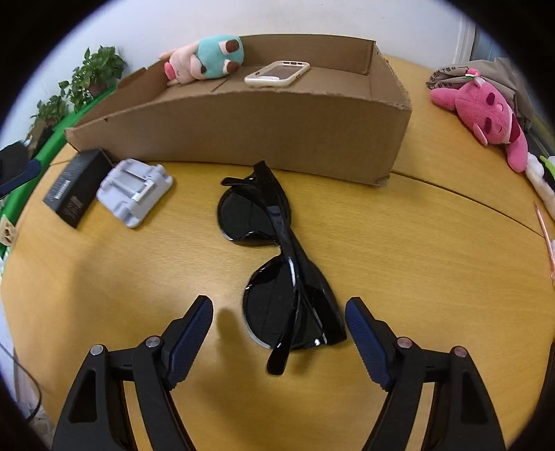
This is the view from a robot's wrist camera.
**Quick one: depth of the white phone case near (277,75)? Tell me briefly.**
The white phone case near (277,75) appears at a camera distance of 0.298 meters.

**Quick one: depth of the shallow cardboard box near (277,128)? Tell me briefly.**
The shallow cardboard box near (277,128) appears at a camera distance of 0.134 meters.

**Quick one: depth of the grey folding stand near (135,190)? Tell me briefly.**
The grey folding stand near (135,190) appears at a camera distance of 0.158 meters.

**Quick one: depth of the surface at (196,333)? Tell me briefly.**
The surface at (196,333) appears at a camera distance of 0.088 meters.

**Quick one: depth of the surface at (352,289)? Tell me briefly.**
The surface at (352,289) appears at a camera distance of 0.129 meters.

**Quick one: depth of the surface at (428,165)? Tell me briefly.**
The surface at (428,165) appears at a camera distance of 0.182 meters.

